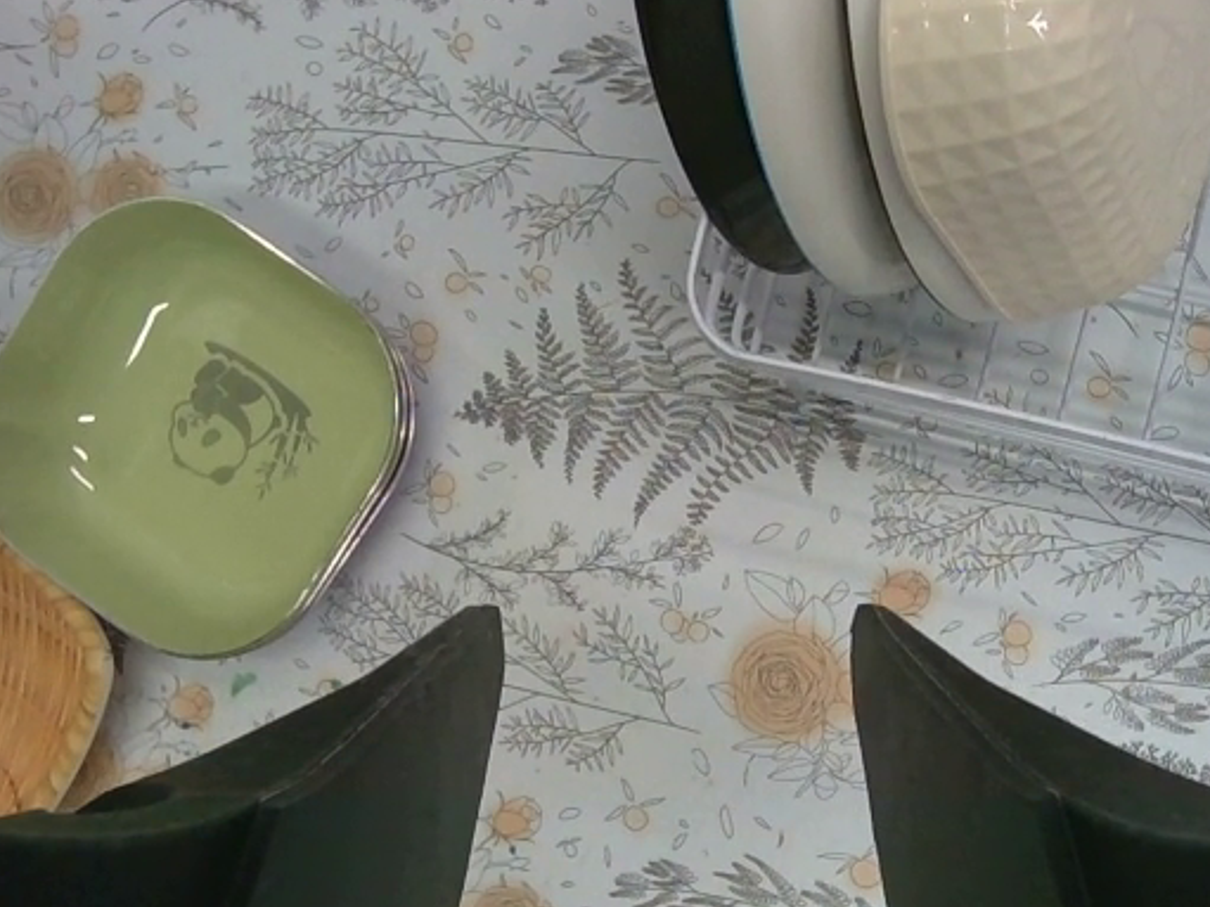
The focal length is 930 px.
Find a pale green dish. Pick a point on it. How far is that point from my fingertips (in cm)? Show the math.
Where the fingertips would meet: at (674, 627), depth ≈ 14.9 cm
Pale green dish: at (195, 415), depth ≈ 35.9 cm
Ahead = object depth - fingertip depth = 35.9 - 14.9 = 21.0 cm
Right of the fingertips ≈ -18.8 cm
Down from the fingertips ≈ -5.5 cm
Total distance = √(ahead² + right² + down²) = √(21.0² + (-18.8)² + (-5.5)²) = 28.7 cm
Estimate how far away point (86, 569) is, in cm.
34.0
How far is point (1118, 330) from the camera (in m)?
0.35
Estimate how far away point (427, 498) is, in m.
0.37
